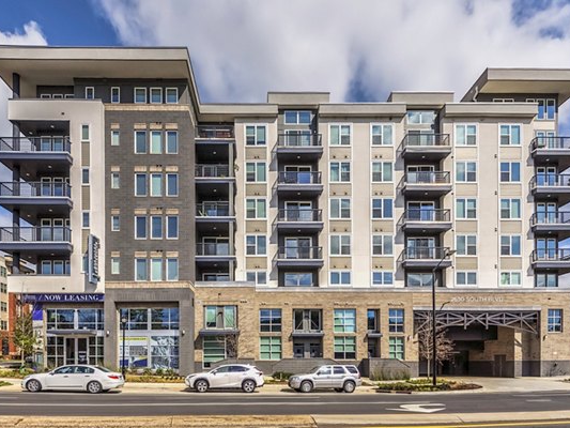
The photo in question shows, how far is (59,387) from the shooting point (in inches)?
1046

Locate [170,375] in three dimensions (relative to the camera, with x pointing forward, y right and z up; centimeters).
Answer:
(3656, -808, -1136)

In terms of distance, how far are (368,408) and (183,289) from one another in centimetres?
2174

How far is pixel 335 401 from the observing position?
74.4 feet

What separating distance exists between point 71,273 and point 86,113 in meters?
12.1

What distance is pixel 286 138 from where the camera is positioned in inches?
1812

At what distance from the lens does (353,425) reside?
51.7 ft

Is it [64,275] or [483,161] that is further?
[483,161]

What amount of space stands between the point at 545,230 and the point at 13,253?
44.1m

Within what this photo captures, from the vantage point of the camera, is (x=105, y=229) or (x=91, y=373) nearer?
(x=91, y=373)

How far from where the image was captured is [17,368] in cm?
3890

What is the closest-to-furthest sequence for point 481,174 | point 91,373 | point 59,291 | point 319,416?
point 319,416 → point 91,373 → point 59,291 → point 481,174

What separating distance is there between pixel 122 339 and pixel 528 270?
3476cm

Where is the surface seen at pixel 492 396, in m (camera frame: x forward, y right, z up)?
(27.09, 10.91, -9.58)

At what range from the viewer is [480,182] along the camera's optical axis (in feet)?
151

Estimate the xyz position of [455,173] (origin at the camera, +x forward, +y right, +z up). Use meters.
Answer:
(46.17, 15.23, 3.59)

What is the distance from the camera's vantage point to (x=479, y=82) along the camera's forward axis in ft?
156

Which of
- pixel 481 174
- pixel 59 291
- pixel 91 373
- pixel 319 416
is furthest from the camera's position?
pixel 481 174

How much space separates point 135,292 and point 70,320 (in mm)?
5183

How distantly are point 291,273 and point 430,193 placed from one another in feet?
46.2

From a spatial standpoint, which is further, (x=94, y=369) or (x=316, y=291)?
(x=316, y=291)

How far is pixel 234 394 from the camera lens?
1063 inches

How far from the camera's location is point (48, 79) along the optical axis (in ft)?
137
